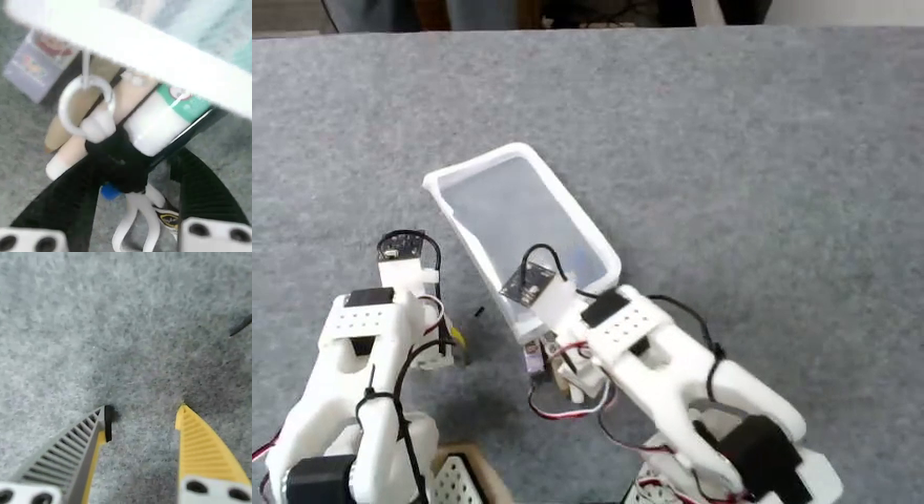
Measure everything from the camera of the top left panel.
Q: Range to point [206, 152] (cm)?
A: about 11.1 cm
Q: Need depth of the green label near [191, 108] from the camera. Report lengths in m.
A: about 0.092 m
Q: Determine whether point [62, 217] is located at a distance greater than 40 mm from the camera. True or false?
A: true
